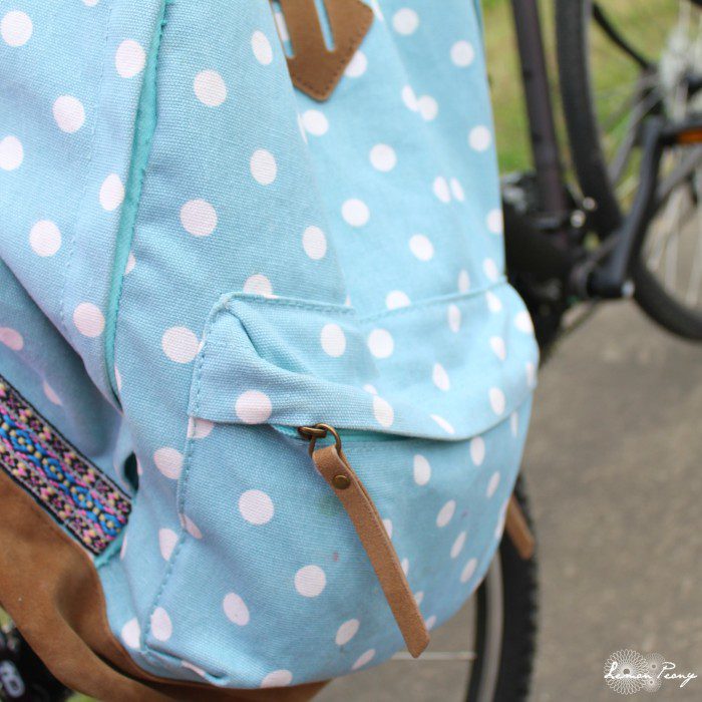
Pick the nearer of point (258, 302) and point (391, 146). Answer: point (258, 302)
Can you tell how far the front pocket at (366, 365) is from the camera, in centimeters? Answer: roughly 56.7 cm
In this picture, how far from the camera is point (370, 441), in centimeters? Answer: roughly 55.6 cm
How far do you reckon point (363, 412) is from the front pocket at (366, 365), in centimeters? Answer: roughly 3.0 cm
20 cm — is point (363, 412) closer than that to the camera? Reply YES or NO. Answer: NO
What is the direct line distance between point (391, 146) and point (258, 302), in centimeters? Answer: roughly 13.3 cm
